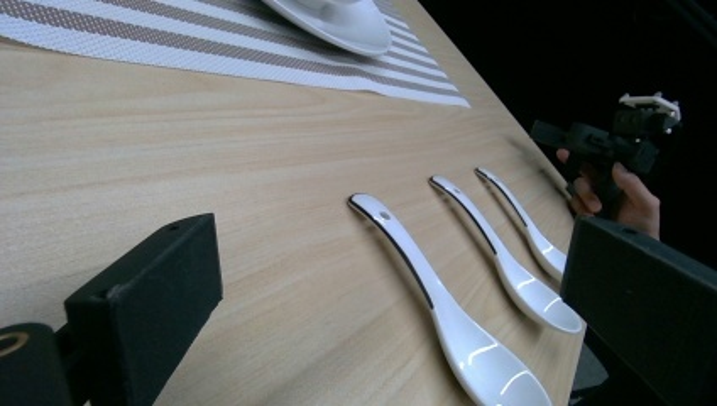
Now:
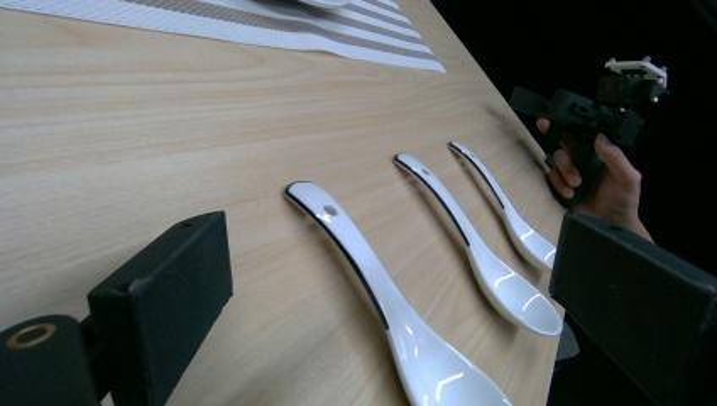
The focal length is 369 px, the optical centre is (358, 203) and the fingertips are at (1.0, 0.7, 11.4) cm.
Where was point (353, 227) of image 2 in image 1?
[403, 230]
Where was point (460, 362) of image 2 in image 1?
[492, 341]
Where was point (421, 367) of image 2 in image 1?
[461, 340]
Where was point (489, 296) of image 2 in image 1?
[514, 298]
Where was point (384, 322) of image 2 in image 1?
[430, 303]
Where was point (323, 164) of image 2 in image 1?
[375, 182]
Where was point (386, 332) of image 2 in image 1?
[431, 311]
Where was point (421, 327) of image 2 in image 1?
[459, 311]
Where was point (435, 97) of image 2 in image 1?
[462, 129]
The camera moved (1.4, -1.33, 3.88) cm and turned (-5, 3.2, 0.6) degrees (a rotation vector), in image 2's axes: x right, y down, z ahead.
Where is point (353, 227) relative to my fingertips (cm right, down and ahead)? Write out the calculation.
Match in image 1: (403, 230)
Lens distortion: small
With the camera's turn undone = (403, 230) rotated by (5, -3.2, -0.6) degrees = (382, 197)
Disparity in y = 197 - 227 = -30 px
Pixels from centre = 197 - 203 = -6 px
Depth = (focal length * move down - pixels from centre * move ahead) / disparity = (369 * (-1.33) - (-6) * 3.88) / (-30) = (-490.77 - (-23.28)) / (-30) = -467.49 / (-30) = 15.6 cm
Right of the camera = (x - centre x) * depth / focal length = (353 - 358) * 15.6 / 369 = -0.2 cm
Down from the camera = (y - centre y) * depth / focal length = (227 - 203) * 15.6 / 369 = 1.0 cm
Offset = (right, down, depth) - fingertips = (-0.2, 1.0, 15.6) - (1.0, 0.7, 11.4) = (-1.2, 0.3, 4.2) cm
Would closing now pinch that exact spot? no
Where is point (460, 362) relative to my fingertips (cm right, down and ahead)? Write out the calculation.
Match in image 1: (492, 341)
Lens distortion: small
With the camera's turn undone = (492, 341) rotated by (5, -3.2, -0.6) degrees = (467, 302)
Disparity in y = 302 - 362 = -60 px
Pixels from centre = 302 - 203 = 99 px
Depth = (focal length * move down - pixels from centre * move ahead) / disparity = (369 * (-1.33) - 99 * 3.88) / (-60) = (-490.77 - 384.12) / (-60) = -874.89 / (-60) = 14.6 cm
Right of the camera = (x - centre x) * depth / focal length = (460 - 358) * 14.6 / 369 = 4.0 cm
Down from the camera = (y - centre y) * depth / focal length = (362 - 203) * 14.6 / 369 = 6.3 cm
Offset = (right, down, depth) - fingertips = (4.0, 6.3, 14.6) - (1.0, 0.7, 11.4) = (3.0, 5.6, 3.2) cm
Would closing now pinch that exact spot? no
